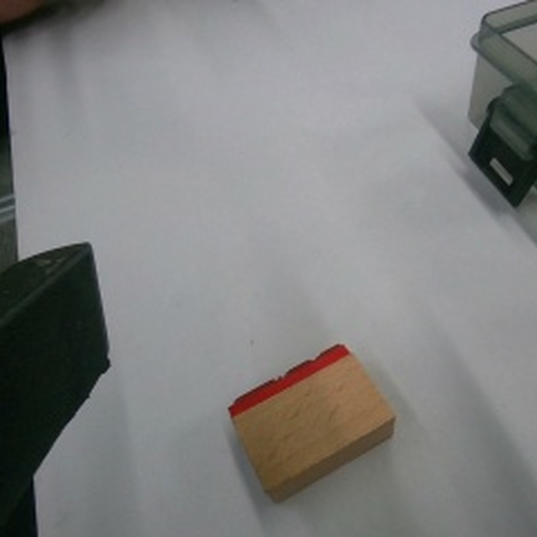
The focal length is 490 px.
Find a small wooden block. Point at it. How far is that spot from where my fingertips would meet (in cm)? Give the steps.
Where the fingertips would meet: at (344, 296), depth ≈ 11.2 cm
Small wooden block: at (314, 419), depth ≈ 11.6 cm
Ahead = object depth − fingertip depth = 11.6 − 11.2 = 0.4 cm
Right of the fingertips ≈ -0.7 cm
Down from the fingertips ≈ 3.0 cm
Total distance = √(ahead² + right² + down²) = √(0.4² + (-0.7)² + 3.0²) = 3.1 cm
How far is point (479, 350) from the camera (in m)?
0.14
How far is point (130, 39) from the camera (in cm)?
25.7
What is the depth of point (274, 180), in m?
0.19
